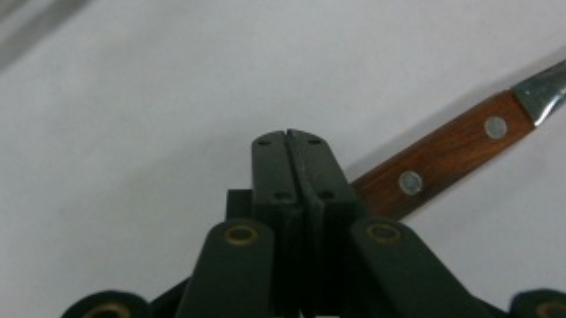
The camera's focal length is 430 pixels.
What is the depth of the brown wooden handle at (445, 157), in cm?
11.8
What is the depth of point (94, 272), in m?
0.116
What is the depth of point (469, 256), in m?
0.114
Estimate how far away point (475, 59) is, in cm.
12.1
